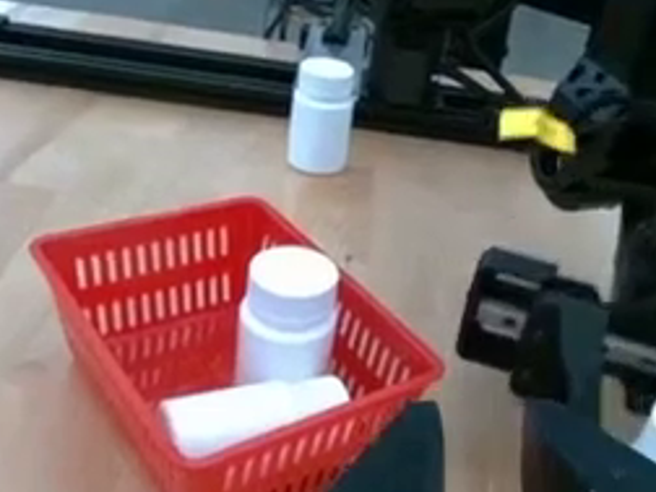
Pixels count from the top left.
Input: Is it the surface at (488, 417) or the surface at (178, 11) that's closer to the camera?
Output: The surface at (488, 417)
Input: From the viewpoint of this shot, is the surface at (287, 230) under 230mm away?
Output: No
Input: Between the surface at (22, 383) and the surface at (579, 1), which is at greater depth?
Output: The surface at (579, 1)
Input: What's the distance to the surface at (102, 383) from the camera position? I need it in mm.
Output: 351mm
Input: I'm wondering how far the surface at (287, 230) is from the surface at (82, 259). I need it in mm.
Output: 93mm
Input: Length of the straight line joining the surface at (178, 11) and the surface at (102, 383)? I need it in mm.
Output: 2949mm
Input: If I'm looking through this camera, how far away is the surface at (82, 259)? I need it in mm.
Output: 374mm
